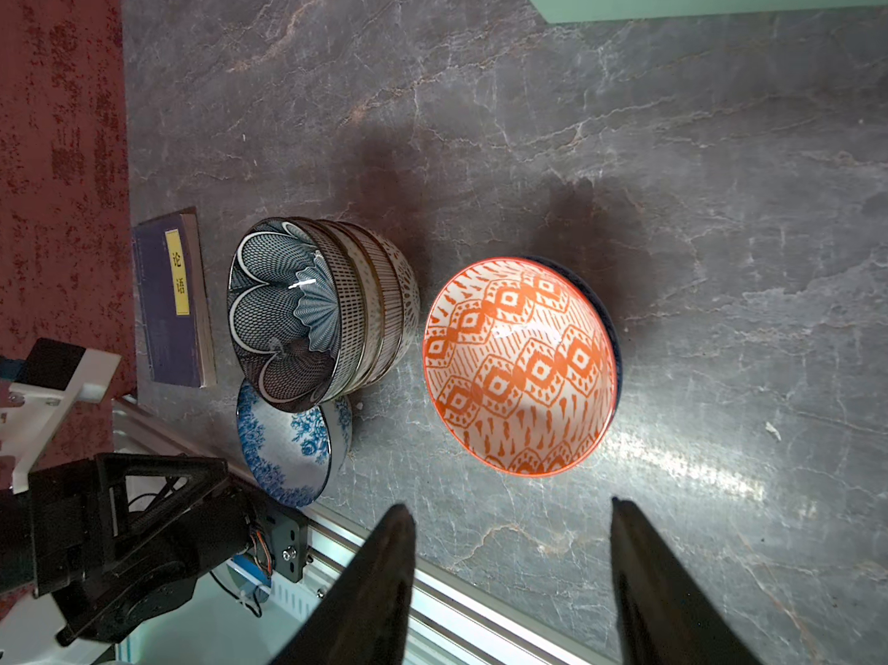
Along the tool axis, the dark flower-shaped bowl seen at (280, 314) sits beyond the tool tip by 20 cm.
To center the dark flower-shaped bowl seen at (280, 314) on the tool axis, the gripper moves 17 cm to the left and 6 cm down.
